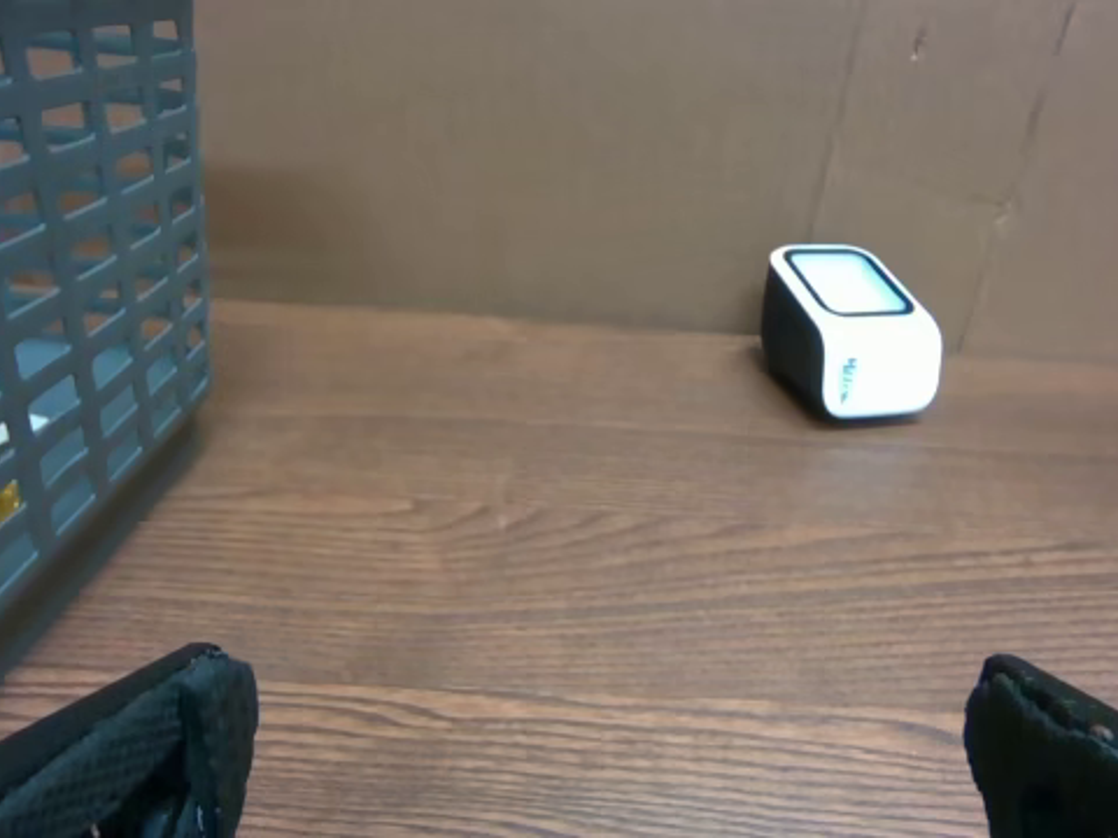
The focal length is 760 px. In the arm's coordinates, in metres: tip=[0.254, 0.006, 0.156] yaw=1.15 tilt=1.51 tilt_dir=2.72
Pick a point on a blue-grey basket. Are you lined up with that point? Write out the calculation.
Blue-grey basket: pixel (29, 171)
Spot straight below the gripper: below the image
Gap right in the image ≈ -0.187 m
Gap up in the image ≈ 0.183 m
Image right, in the arm's axes = (cos(yaw), sin(yaw)) = (cos(1.15), sin(1.15)) = (0.408, 0.913)
Image up, in the arm's axes = (-sin(yaw), cos(yaw)) = (-0.913, 0.408)
Move = gap right × image right + gap up × image up = -0.187 × (0.408, 0.913) + 0.183 × (-0.913, 0.408) = (-0.243, -0.096) m
Target = tip + move = (0.254, 0.006) + (-0.243, -0.096) = (0.011, -0.090) m
Length of the move = √((-0.243)² + (-0.096)²) = 0.261 m
Lined up (within 0.02 m)? 0.261 ≥ 0.02, so no
